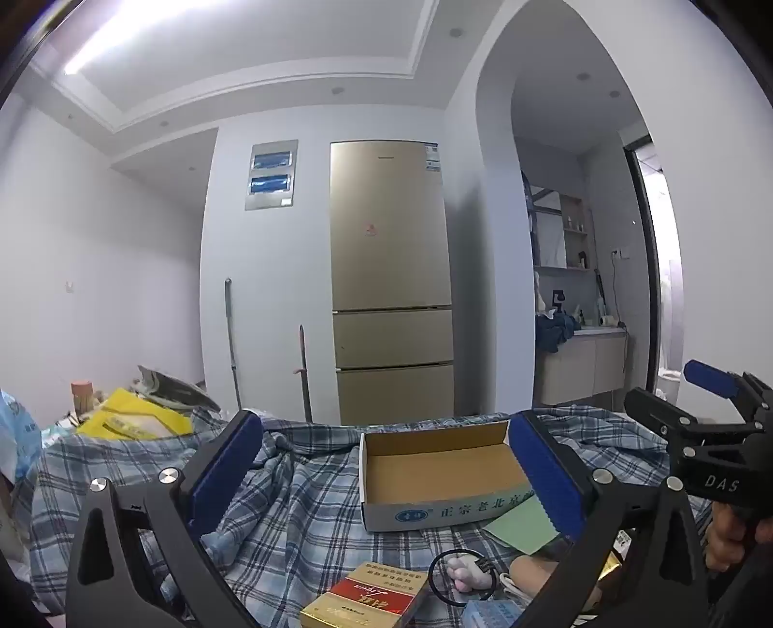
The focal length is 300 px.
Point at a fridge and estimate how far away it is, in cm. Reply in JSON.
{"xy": [393, 321], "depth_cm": 127.0}
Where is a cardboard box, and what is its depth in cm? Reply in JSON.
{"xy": [433, 478], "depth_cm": 35.2}
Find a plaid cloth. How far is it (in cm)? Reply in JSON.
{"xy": [291, 533], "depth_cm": 21.8}
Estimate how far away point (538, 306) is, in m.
1.451
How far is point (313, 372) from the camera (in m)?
1.728
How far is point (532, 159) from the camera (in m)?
1.844
